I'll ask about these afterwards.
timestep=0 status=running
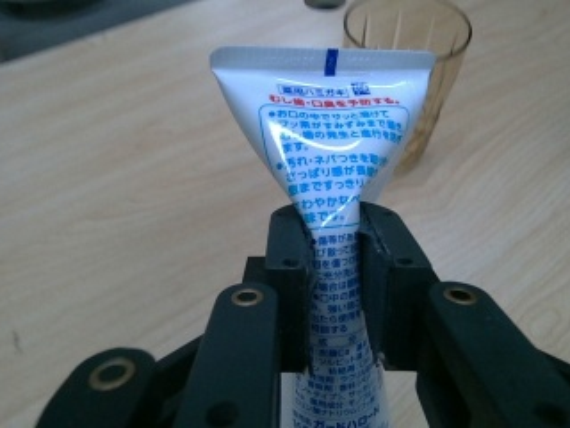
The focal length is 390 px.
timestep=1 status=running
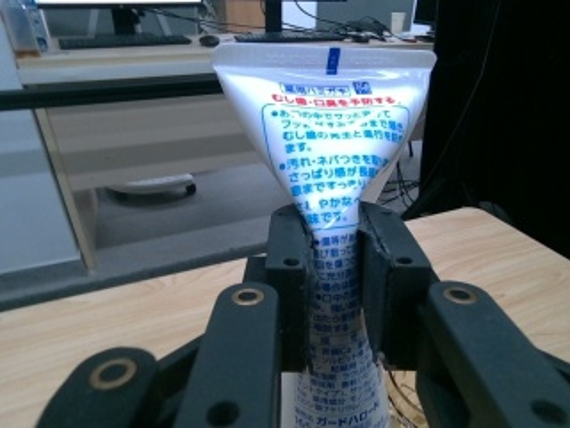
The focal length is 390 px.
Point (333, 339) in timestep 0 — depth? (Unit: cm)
9.6 centimeters
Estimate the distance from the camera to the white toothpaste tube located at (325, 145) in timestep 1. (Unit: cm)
10.1 centimeters
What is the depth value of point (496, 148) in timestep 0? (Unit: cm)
30.7 centimeters
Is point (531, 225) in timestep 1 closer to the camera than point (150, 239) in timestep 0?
no
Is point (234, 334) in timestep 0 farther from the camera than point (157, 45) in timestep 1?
no
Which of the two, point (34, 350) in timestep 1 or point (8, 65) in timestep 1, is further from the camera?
point (8, 65) in timestep 1
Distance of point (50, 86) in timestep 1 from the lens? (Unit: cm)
104.4 centimeters
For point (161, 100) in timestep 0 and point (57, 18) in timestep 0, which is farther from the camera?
point (57, 18) in timestep 0
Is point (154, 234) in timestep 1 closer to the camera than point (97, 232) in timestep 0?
no
